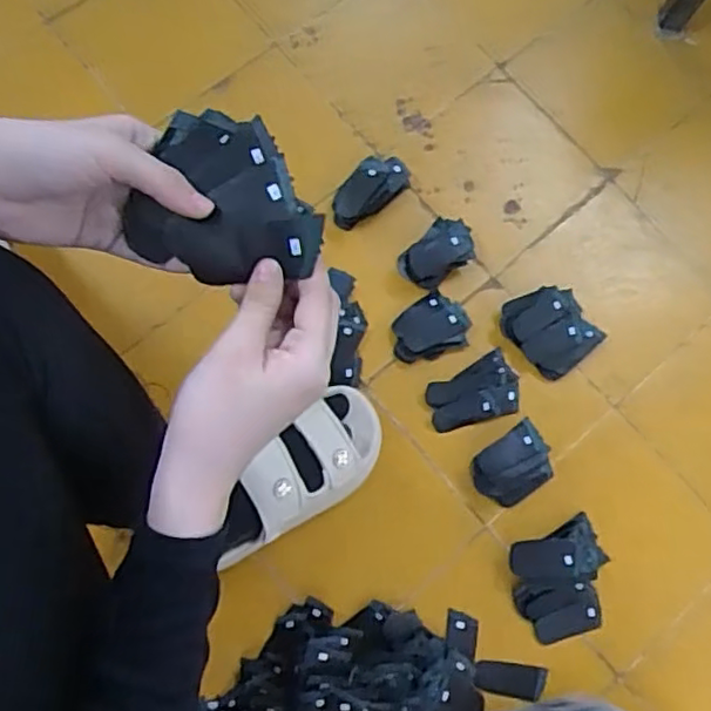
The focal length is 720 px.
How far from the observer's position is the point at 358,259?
80.8 centimetres

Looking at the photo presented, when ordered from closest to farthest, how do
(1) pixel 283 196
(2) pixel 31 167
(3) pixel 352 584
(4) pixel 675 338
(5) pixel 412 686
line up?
(2) pixel 31 167 → (1) pixel 283 196 → (5) pixel 412 686 → (3) pixel 352 584 → (4) pixel 675 338

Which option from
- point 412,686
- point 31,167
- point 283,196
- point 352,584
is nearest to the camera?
point 31,167

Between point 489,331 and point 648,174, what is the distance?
0.280 meters

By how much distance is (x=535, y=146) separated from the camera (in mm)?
854

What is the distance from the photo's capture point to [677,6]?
34.08 inches

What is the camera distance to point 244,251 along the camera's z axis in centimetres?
38.5

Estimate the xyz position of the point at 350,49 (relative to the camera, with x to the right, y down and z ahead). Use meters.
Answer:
(-0.006, -0.367, 0.862)

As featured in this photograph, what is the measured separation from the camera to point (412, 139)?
33.63 inches

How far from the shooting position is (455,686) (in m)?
0.691

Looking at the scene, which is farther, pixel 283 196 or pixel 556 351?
pixel 556 351

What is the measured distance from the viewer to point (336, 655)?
26.93 inches

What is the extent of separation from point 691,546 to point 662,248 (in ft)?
1.113

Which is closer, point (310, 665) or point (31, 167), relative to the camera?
point (31, 167)

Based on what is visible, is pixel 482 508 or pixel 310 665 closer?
pixel 310 665

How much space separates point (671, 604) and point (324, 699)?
0.372m

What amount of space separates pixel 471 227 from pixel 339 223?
0.154 m

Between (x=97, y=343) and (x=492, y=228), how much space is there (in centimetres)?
53.9

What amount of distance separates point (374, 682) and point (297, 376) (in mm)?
417

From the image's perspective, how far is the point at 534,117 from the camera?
0.868 m

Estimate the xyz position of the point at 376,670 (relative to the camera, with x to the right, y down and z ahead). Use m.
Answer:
(0.019, 0.294, 0.670)

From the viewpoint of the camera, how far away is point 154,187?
365 millimetres

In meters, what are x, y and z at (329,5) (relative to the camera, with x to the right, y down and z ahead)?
(-0.031, -0.411, 0.843)
